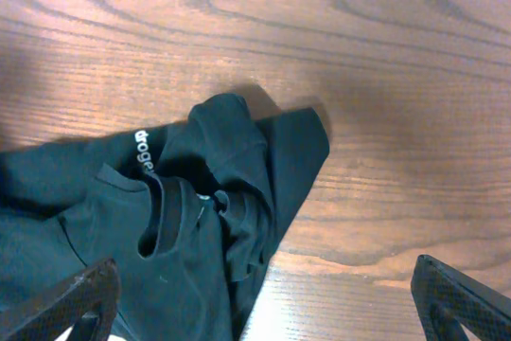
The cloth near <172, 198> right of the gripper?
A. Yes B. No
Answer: B
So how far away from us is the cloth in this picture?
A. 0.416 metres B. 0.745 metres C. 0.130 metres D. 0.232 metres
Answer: D
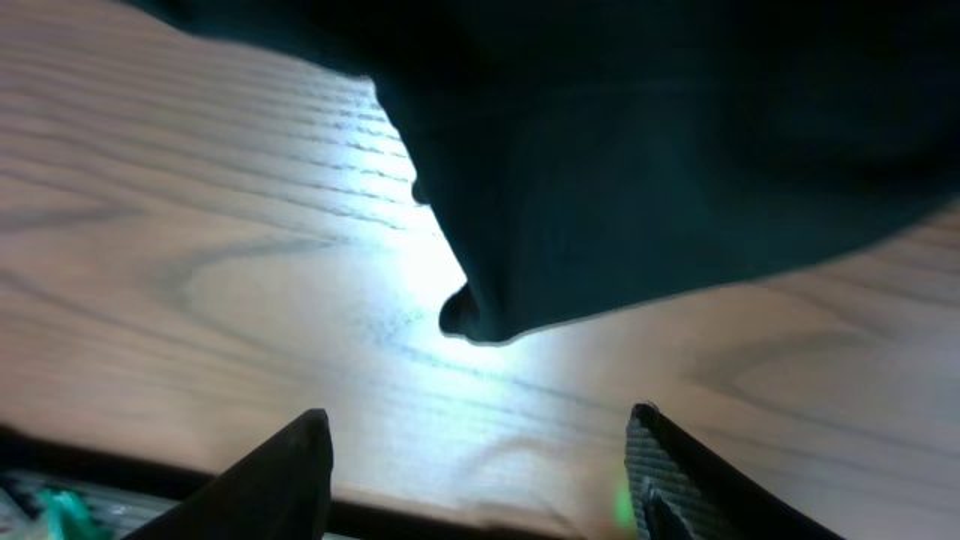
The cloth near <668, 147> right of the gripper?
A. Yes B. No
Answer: A
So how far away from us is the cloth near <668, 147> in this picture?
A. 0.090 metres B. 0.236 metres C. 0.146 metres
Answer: C
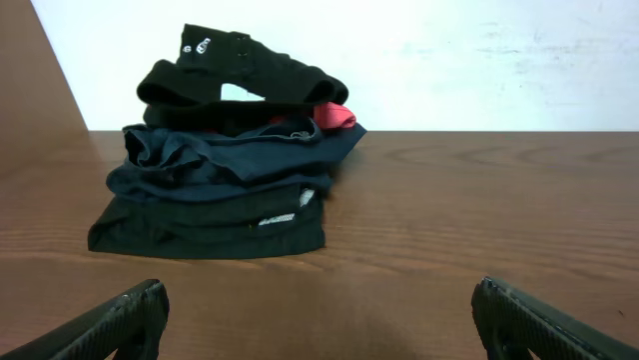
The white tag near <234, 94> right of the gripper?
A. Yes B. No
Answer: B
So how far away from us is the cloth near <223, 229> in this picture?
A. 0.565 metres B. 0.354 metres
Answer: B
